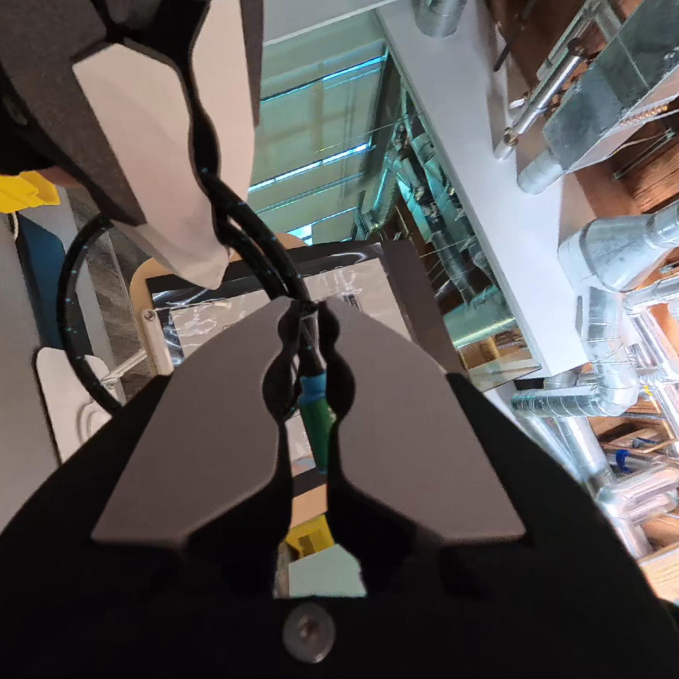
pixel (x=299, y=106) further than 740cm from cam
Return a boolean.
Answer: False
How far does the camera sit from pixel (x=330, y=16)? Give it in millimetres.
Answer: I'd say 3007mm.
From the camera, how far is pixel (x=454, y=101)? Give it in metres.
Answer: Pixel (x=454, y=101) sits about 3.11m away.
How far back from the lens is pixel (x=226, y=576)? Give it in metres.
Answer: Somewhere near 0.07m.
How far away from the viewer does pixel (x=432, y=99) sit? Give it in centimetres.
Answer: The camera is 311cm from pixel (x=432, y=99).
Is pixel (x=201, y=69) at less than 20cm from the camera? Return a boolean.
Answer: True
